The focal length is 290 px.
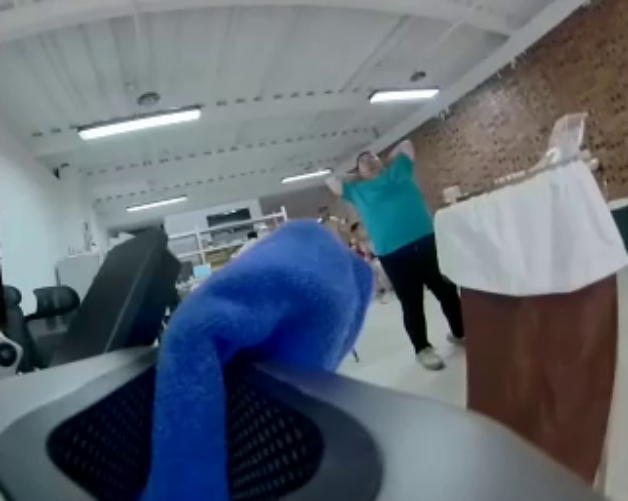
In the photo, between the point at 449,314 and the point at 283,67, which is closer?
the point at 449,314

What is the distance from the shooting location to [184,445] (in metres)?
0.073

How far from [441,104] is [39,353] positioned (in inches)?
224.59

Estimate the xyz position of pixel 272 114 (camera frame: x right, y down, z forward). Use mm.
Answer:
(-454, -1738, 3542)

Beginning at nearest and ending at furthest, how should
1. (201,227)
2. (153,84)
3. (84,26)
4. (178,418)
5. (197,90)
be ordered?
(178,418) → (84,26) → (153,84) → (197,90) → (201,227)

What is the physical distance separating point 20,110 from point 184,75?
5.598 ft

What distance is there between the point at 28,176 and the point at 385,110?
5.294 meters

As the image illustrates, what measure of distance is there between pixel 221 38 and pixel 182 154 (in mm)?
2409

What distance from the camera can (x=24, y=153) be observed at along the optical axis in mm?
1954

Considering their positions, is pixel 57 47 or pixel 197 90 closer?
pixel 57 47

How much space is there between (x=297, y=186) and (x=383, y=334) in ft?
9.453

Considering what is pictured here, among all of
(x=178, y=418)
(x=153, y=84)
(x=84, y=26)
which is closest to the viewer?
(x=178, y=418)

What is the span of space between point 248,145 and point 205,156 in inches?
29.24

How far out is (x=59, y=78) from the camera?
156.6 centimetres

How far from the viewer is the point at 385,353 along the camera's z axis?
279.4 cm

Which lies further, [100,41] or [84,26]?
[100,41]

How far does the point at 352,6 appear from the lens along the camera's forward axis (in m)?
2.035

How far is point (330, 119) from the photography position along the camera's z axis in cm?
461.7

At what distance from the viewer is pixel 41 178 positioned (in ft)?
7.745

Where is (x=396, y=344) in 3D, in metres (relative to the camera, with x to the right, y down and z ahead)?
(0.802, 0.875, 2.934)

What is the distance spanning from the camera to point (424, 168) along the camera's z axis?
5230 mm

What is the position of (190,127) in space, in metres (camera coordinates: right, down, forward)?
(-1.511, -1.587, 3.325)

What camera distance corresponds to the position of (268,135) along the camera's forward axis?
14.570 feet
